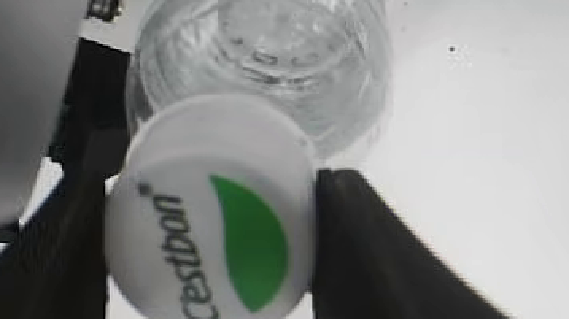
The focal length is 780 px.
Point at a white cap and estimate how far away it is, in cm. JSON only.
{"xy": [210, 243], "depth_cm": 10.6}
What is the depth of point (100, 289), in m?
0.111
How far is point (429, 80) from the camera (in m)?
0.272
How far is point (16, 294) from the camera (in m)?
0.084
